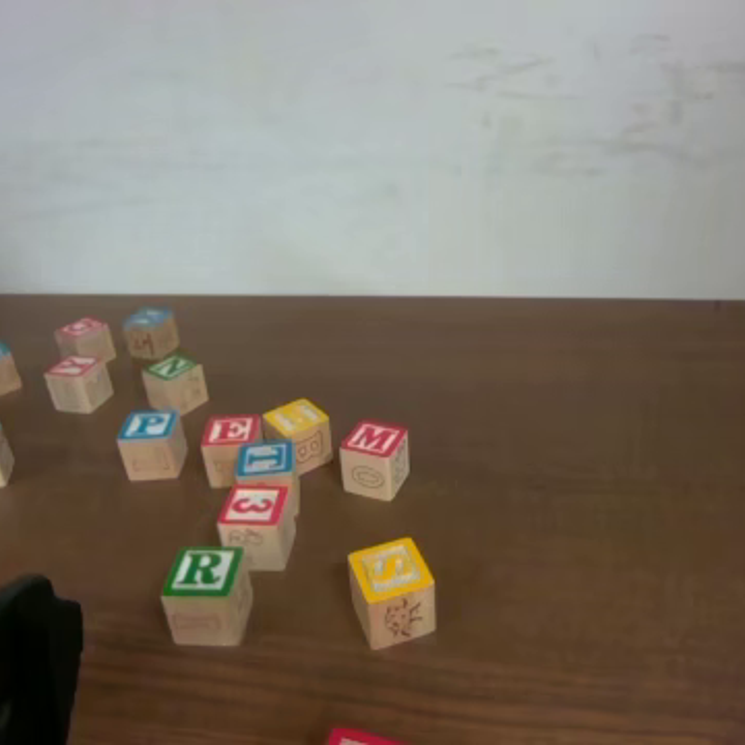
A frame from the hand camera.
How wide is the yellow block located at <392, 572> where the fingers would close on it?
30 millimeters.
